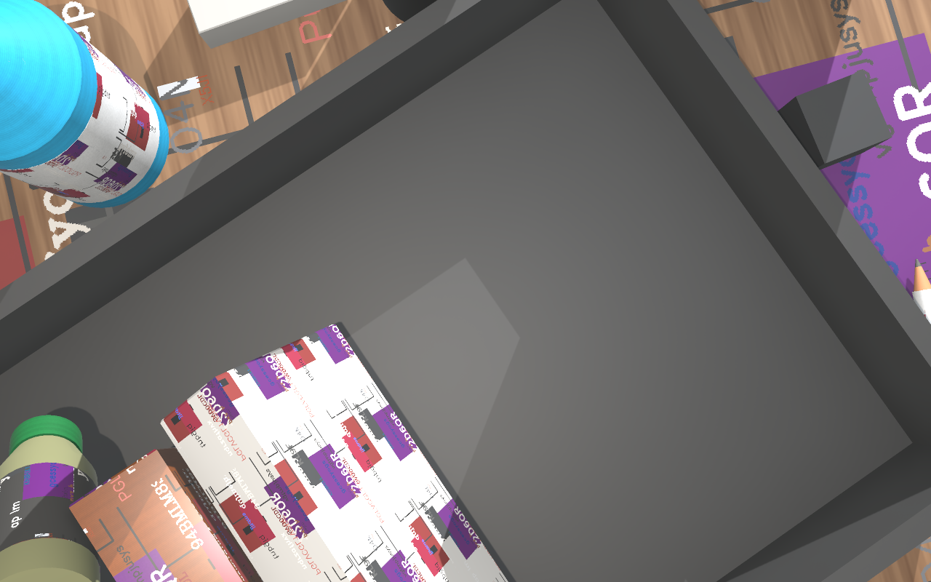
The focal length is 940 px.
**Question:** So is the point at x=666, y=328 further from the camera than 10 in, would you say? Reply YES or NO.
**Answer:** YES.

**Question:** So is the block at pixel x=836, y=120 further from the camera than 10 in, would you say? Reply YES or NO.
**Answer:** YES.

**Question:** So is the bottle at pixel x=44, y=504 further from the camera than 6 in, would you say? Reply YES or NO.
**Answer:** YES.

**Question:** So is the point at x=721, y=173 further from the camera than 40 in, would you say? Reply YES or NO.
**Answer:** NO.

